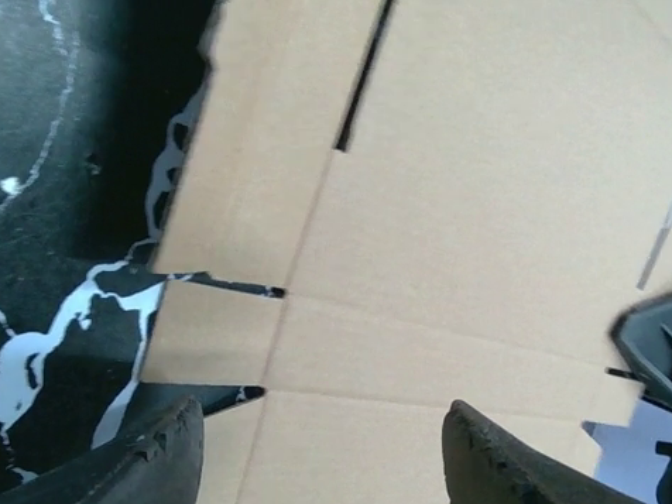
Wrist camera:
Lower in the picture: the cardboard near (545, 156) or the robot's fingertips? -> In the picture, the robot's fingertips appear lower than the cardboard near (545, 156).
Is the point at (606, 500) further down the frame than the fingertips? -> Yes.
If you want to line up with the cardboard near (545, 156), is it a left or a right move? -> My answer: right.
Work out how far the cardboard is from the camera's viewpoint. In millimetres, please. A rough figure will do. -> About 219 mm from the camera.
